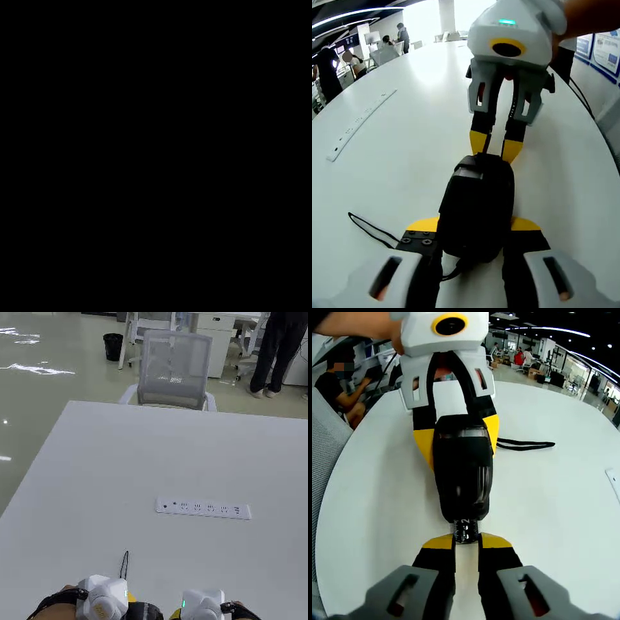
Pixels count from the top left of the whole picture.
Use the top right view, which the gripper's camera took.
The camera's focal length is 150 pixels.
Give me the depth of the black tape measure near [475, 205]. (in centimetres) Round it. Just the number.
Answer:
8
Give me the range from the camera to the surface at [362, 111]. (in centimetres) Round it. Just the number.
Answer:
33
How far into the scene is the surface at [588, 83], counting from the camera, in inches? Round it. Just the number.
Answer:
48
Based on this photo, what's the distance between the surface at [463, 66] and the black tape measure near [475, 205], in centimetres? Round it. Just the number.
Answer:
57
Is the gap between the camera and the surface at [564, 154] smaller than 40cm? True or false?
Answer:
True.
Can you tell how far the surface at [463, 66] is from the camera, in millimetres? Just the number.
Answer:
502
